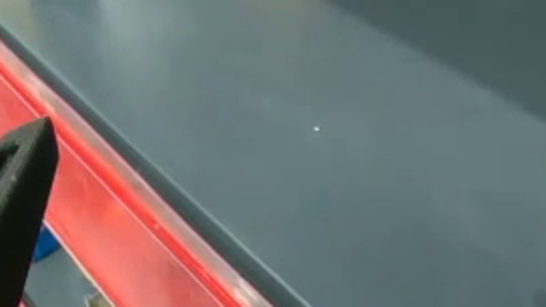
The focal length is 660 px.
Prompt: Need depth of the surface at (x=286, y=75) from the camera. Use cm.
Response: The camera is 23.4 cm from the surface at (x=286, y=75).

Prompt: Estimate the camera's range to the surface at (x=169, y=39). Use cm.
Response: Somewhere near 25.1 cm.

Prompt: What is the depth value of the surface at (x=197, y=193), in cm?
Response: The depth is 19.0 cm.

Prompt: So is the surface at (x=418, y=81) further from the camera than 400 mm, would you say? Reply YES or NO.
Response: NO

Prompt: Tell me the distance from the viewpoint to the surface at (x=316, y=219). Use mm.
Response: Approximately 185 mm.

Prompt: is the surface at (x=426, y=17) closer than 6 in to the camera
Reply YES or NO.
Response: NO

